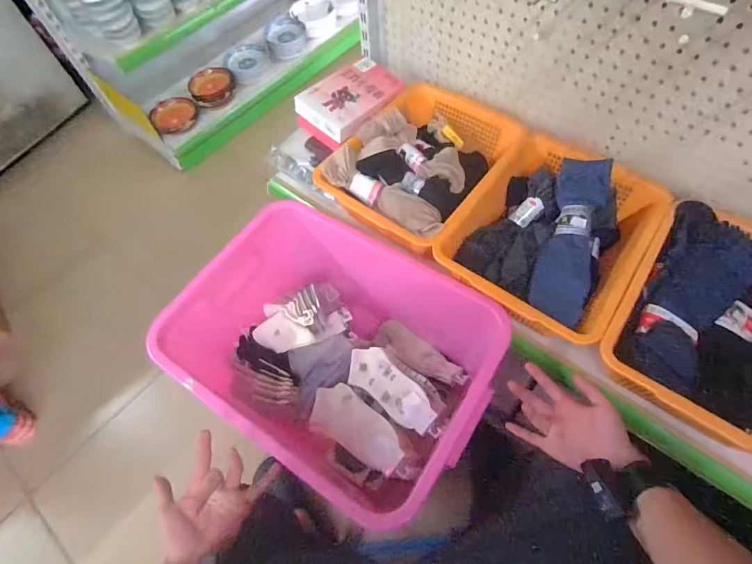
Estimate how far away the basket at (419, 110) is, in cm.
82.9
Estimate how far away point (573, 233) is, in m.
0.669
